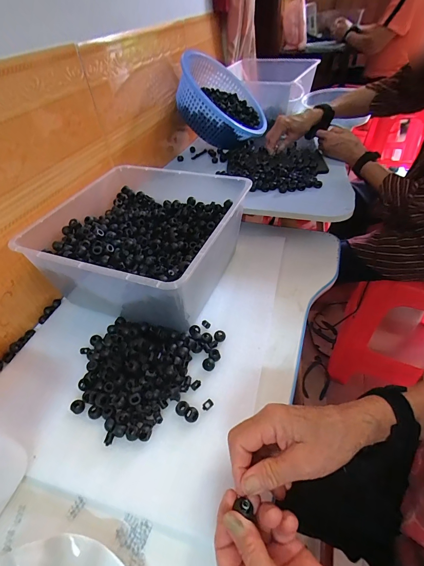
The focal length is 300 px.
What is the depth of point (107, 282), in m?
0.480
